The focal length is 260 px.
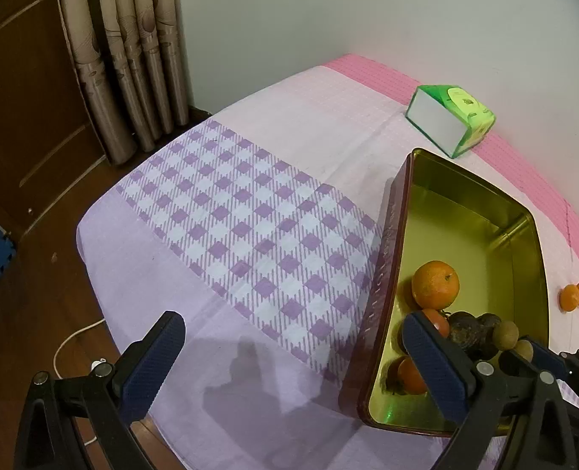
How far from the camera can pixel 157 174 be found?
238 millimetres

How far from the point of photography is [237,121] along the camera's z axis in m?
0.29

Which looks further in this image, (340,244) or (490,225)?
(490,225)

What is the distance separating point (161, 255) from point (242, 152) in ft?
0.43

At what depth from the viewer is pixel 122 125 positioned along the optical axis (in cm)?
77.9

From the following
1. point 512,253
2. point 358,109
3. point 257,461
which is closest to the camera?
point 257,461

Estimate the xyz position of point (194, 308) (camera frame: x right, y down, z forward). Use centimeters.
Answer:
(-7.0, 5.4, 17.8)

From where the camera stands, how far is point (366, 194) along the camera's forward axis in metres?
0.24

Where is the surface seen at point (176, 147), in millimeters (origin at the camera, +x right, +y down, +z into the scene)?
(-124, -96, 257)

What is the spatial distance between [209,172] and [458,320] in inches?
10.11

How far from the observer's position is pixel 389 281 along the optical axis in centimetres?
15.7

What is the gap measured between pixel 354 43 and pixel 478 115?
1.093ft

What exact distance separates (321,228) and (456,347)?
157mm

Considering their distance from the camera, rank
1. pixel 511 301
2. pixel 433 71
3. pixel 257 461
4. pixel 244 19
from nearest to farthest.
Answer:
pixel 257 461 → pixel 511 301 → pixel 433 71 → pixel 244 19

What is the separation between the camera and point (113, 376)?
0.192ft

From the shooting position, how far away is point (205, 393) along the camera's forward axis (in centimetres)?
14.8

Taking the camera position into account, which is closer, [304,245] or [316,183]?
[304,245]

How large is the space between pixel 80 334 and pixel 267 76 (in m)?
0.99

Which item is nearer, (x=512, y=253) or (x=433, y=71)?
(x=512, y=253)

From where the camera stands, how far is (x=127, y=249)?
0.641 ft

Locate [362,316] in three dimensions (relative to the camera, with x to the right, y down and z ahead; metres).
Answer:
(0.055, 0.061, 0.186)

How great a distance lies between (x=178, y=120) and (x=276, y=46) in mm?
604

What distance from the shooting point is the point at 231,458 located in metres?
0.12
